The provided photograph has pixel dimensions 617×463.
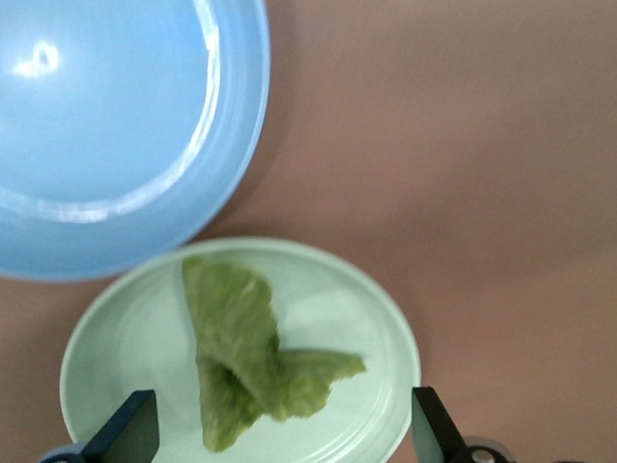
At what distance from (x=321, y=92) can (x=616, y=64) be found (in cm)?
15.3

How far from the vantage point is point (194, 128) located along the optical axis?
0.685 ft

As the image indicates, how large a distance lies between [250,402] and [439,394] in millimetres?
126

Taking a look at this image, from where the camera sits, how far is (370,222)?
23.9cm

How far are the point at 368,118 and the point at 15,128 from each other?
0.170 metres

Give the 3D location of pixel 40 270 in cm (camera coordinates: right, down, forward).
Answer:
(-12.7, 1.9, 20.5)

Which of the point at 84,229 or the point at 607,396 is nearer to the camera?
the point at 84,229

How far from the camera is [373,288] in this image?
8.61 inches

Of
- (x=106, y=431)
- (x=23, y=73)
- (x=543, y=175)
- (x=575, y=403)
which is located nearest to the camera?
(x=106, y=431)

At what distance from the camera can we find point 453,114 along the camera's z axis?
22.1cm

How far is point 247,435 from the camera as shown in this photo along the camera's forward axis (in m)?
0.276

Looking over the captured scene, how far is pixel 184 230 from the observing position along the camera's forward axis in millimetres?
207

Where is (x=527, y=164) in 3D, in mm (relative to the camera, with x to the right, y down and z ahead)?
(120, -37, 234)

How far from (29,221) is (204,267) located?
0.087 metres

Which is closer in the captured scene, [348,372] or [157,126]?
[157,126]

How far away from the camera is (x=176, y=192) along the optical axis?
0.213m

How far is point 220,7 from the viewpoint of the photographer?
19.0 centimetres

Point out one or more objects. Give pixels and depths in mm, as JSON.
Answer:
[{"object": "lettuce", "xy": [247, 353], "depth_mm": 233}]
